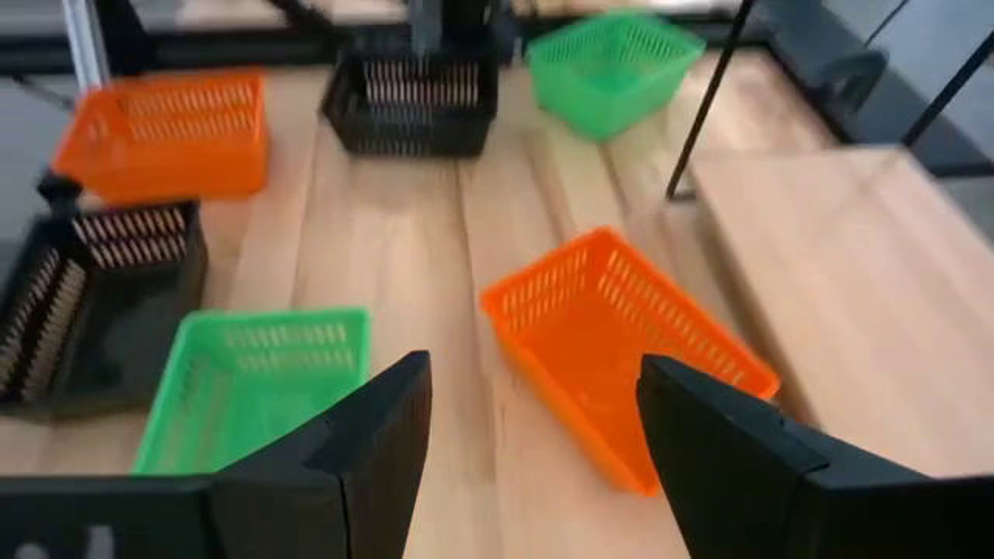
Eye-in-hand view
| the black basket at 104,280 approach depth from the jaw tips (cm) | 26.4 |
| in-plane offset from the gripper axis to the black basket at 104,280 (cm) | left by 31.1; down by 7.6 |
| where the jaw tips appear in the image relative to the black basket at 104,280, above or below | below |
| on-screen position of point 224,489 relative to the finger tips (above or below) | below |
